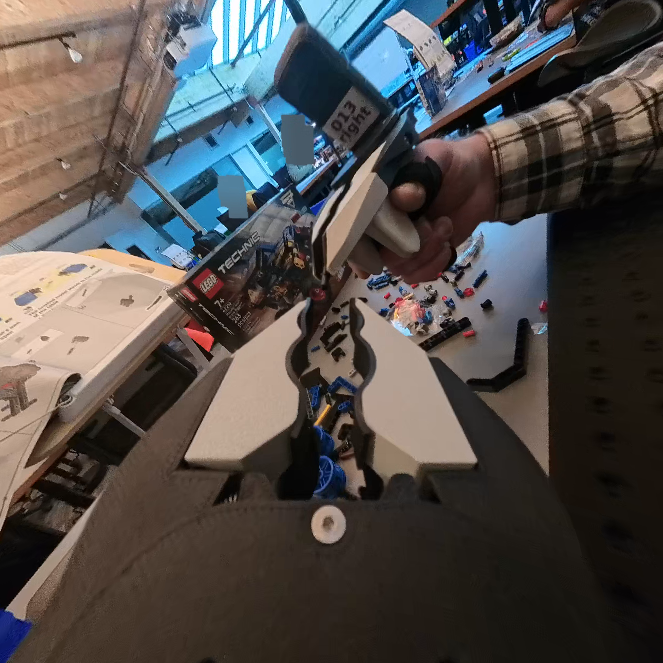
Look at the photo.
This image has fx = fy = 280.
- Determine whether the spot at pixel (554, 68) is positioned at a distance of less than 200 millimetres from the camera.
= no
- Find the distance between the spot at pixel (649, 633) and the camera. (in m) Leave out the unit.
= 0.102
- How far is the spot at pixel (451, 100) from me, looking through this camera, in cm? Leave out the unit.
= 153.5
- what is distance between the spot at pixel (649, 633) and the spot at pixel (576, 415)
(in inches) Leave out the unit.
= 3.5
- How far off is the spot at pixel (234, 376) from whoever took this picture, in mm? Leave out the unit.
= 86
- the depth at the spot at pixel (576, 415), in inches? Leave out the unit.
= 6.3
